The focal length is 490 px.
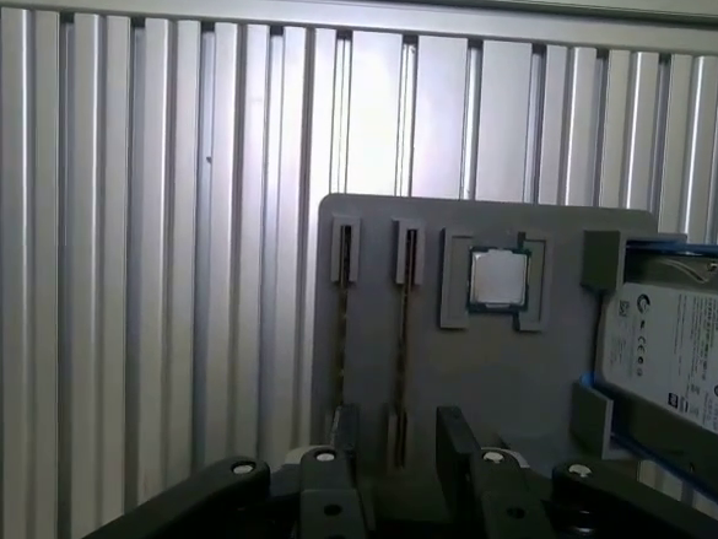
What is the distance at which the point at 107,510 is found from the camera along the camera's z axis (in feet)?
0.966

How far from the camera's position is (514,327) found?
28.9cm

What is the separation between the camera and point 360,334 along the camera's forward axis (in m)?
0.285

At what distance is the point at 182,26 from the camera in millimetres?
278

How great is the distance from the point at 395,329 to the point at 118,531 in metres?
0.213

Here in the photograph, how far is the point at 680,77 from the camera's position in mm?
292

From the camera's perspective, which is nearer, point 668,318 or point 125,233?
point 668,318

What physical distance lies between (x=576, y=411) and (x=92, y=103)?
337 millimetres

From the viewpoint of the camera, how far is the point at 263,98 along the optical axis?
283 millimetres

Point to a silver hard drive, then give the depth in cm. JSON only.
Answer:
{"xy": [687, 350], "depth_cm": 21.6}

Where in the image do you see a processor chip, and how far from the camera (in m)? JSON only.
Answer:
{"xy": [498, 279], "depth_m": 0.276}

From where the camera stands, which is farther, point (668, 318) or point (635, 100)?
point (635, 100)

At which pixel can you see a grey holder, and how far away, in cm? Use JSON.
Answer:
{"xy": [486, 376], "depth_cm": 29.0}

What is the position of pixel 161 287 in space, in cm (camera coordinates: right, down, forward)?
(-11.7, 1.1, 28.7)

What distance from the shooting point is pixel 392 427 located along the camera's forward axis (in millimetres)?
280

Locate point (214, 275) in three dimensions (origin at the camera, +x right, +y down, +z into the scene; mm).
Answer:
(-86, 4, 288)

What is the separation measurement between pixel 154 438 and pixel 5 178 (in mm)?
175

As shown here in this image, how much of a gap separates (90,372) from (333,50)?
9.39 inches

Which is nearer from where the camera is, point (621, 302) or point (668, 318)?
point (668, 318)

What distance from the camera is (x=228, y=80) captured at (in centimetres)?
28.1
